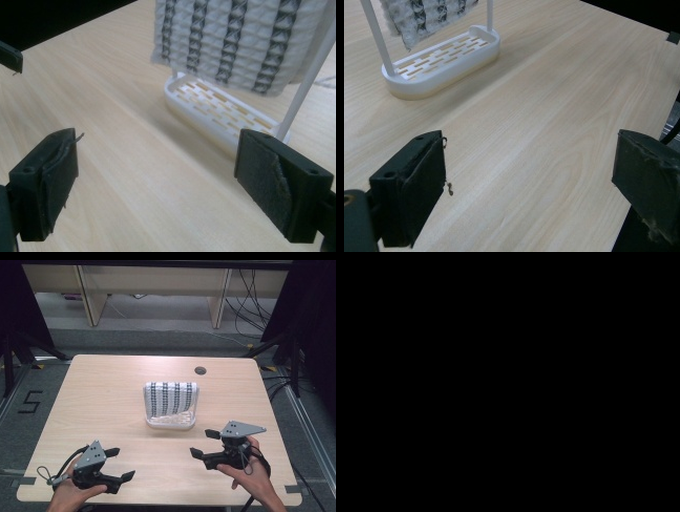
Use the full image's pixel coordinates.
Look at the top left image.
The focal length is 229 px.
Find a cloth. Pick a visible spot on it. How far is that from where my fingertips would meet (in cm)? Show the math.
Where the fingertips would meet: at (153, 139), depth ≈ 11.2 cm
Cloth: at (244, 36), depth ≈ 18.1 cm
Ahead = object depth - fingertip depth = 18.1 - 11.2 = 6.9 cm
Right of the fingertips ≈ 7.8 cm
Down from the fingertips ≈ -7.8 cm
Straight-line distance = √(ahead² + right² + down²) = √(6.9² + 7.8² + (-7.8)²) = 13.0 cm
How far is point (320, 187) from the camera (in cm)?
6.4
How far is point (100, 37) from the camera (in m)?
0.495
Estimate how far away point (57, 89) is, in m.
0.387
